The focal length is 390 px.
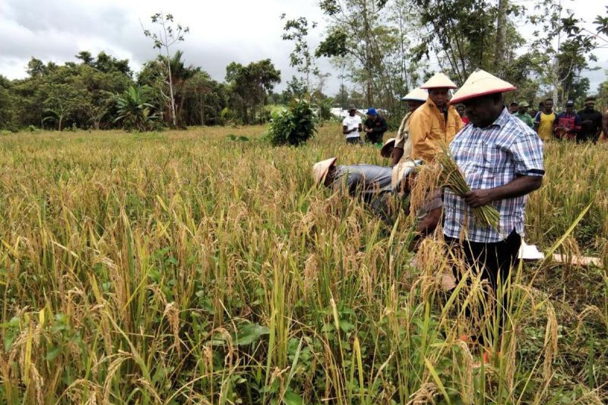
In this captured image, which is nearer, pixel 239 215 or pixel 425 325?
pixel 425 325

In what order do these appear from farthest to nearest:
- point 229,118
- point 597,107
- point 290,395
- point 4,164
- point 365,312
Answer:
point 229,118, point 597,107, point 4,164, point 365,312, point 290,395

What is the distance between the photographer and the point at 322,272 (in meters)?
1.70

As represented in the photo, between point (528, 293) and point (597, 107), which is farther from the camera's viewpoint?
point (597, 107)

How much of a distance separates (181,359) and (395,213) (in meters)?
1.62

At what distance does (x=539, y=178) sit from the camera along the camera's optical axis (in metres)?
1.75

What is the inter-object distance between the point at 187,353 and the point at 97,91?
31.0 metres

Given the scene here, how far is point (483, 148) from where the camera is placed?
6.23 feet

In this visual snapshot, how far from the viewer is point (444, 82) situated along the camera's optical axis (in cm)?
298

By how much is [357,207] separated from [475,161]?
758 mm

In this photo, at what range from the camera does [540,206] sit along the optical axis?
10.8ft

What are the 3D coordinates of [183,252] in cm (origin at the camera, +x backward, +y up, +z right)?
(-175, -23, -55)

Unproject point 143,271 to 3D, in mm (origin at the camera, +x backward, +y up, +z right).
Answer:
(-1518, -271, -629)

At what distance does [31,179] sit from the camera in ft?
12.0

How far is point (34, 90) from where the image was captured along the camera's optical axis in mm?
28469

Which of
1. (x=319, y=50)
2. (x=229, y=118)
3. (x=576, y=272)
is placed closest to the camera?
(x=576, y=272)

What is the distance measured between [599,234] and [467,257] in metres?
1.92

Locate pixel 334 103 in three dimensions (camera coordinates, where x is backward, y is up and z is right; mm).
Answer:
(-32938, 8434, 2567)

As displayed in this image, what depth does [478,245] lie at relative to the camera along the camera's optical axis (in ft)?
6.51

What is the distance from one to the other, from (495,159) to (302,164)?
2573mm

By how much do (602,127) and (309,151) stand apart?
222 inches

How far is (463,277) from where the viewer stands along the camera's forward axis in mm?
1383
